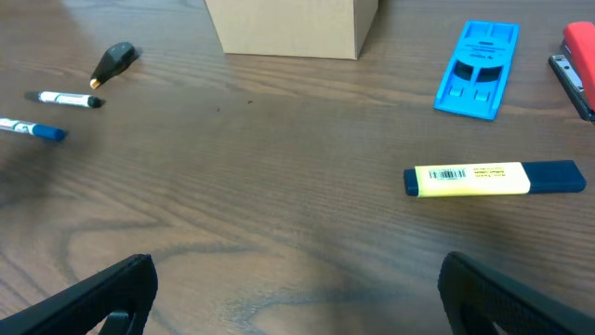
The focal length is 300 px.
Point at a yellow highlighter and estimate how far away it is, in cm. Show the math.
Position in the image: (535, 177)
Opposite edges: (494, 162), (495, 193)
Span in pixels = √((495 − 494)² + (193 − 162)²) = 31 px
Physical span ≈ 2.4 cm
Depth = focal length × physical span ÷ span in pixels = 300 × 2.4 ÷ 31 = 23.2 cm
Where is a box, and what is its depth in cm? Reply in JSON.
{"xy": [309, 28], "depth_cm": 34.8}
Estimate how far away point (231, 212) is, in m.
0.26
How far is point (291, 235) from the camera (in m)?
0.23
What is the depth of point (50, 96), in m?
0.41
